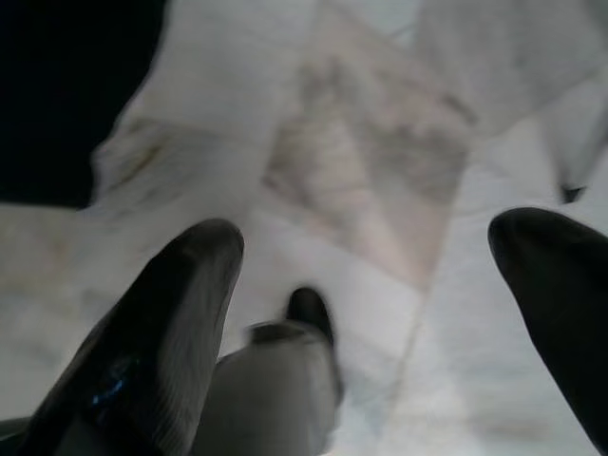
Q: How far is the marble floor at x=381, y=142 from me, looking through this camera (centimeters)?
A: around 61.1 cm
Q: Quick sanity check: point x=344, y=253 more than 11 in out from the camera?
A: yes
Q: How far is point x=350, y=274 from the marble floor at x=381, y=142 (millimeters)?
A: around 213 mm
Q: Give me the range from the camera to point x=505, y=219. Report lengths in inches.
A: around 3.8 in
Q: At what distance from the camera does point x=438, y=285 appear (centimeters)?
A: around 59.7 cm
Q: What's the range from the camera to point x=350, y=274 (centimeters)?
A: around 60.1 cm
